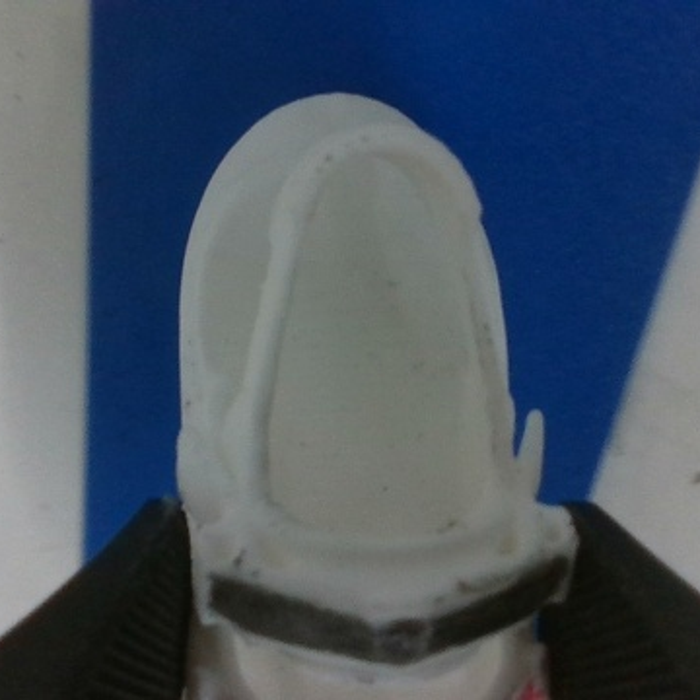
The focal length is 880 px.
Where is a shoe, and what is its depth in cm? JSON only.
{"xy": [382, 553], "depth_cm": 11.3}
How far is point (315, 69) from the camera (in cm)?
14.2
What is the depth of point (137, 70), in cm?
14.9
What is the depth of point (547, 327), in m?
0.15
